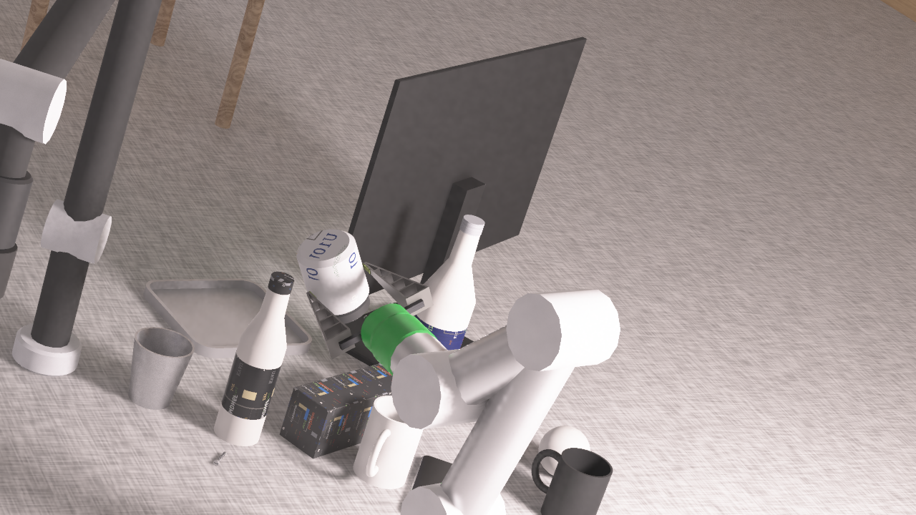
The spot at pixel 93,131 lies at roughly 8 ft from the camera.
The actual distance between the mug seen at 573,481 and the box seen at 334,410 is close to 1 ft.
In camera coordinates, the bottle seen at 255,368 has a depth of 8 ft.
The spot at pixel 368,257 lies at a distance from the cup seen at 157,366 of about 1 ft.
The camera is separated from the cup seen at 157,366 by 8 ft.
